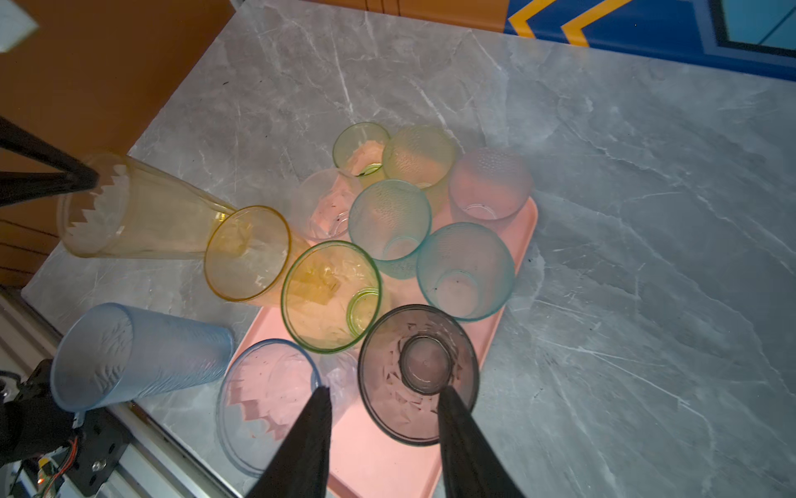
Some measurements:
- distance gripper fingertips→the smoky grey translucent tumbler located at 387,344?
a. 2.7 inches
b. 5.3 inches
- b
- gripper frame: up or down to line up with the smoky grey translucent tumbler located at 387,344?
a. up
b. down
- b
